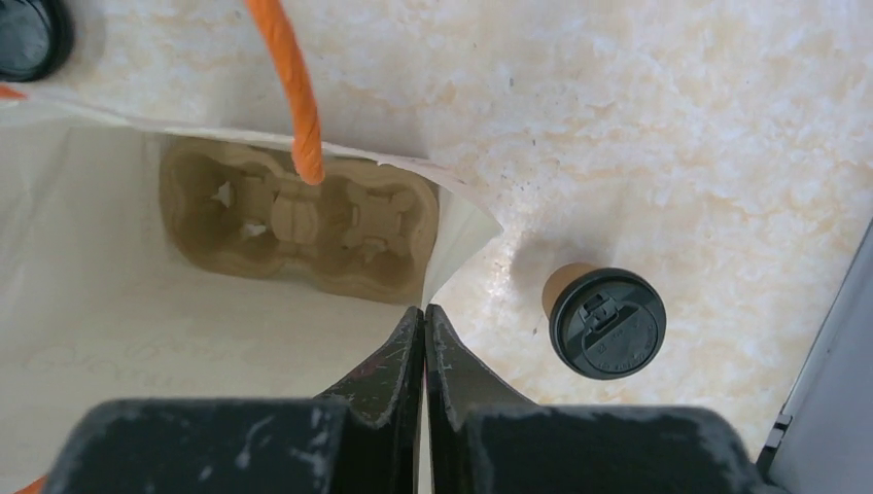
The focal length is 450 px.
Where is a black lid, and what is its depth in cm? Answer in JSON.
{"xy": [607, 321], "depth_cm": 33.6}
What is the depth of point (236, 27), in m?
0.376
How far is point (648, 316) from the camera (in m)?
0.335
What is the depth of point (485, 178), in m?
0.409
